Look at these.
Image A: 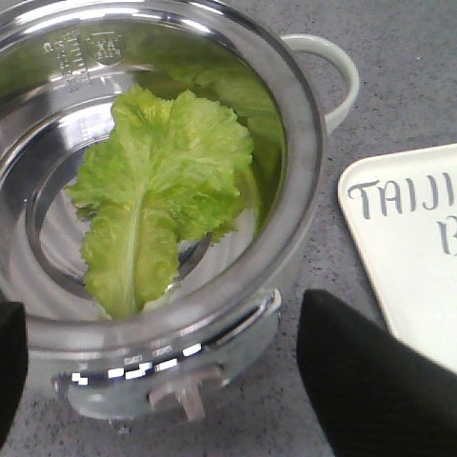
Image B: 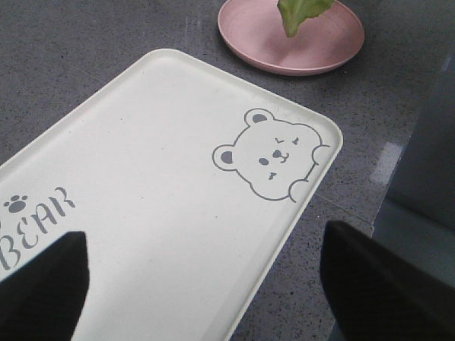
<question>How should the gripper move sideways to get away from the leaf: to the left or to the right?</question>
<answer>left</answer>
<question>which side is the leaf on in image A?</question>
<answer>left</answer>
